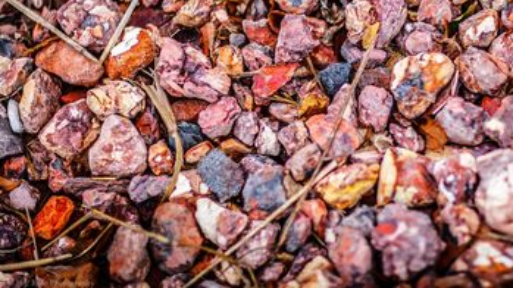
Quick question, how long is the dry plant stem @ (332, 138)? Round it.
8 cm
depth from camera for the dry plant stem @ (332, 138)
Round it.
30 cm
